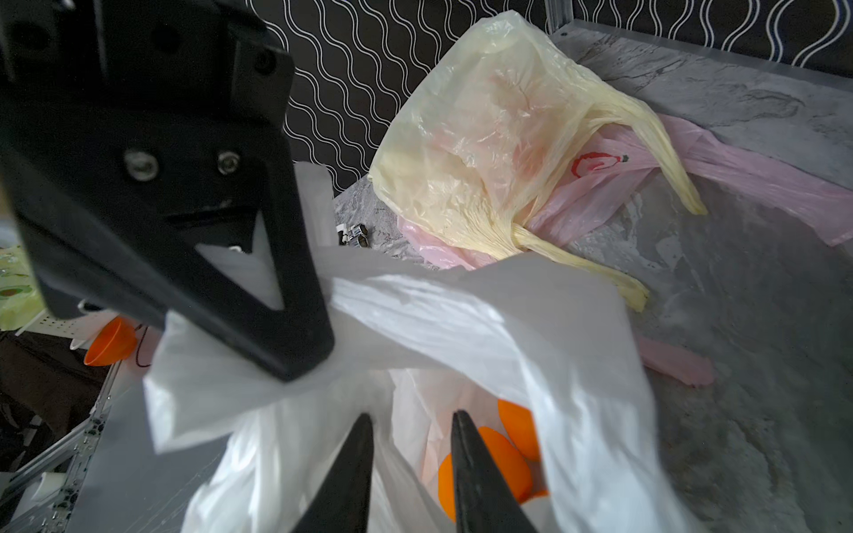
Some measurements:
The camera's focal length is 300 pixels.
| the yellowish bag at <490, 130> left/right from fingers | right 10 cm |
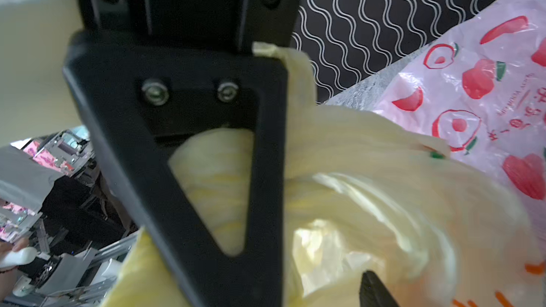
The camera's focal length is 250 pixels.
| the pink bag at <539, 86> left/right from fingers | right 30 cm |
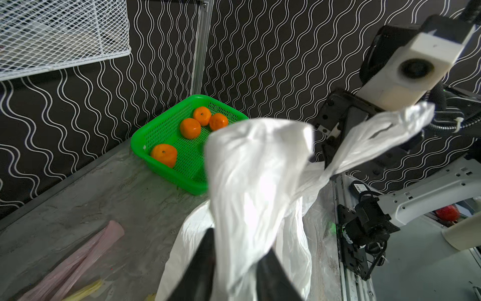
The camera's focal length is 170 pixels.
| the pink bag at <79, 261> left/right from fingers | left 30 cm |
